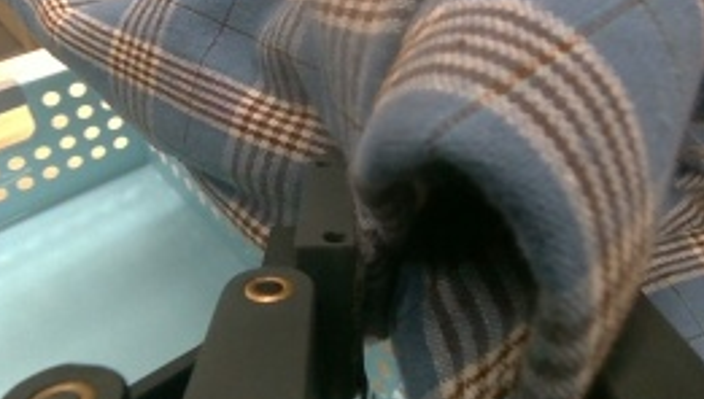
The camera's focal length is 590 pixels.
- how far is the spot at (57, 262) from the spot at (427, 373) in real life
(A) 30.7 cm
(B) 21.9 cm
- (A)
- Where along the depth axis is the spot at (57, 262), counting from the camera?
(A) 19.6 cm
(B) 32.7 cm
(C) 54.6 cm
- (B)
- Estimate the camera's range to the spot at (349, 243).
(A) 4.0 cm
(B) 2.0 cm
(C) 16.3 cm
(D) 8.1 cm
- (D)
